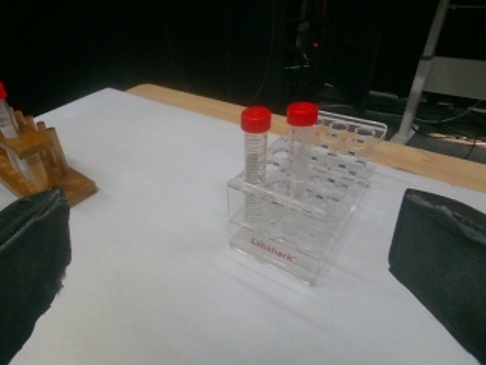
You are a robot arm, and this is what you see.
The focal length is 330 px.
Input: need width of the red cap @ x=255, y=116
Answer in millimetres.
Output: 18 millimeters.
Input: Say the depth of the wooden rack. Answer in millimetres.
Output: 311 millimeters.
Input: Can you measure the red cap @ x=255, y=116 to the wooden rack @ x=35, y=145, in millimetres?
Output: 211 millimeters.
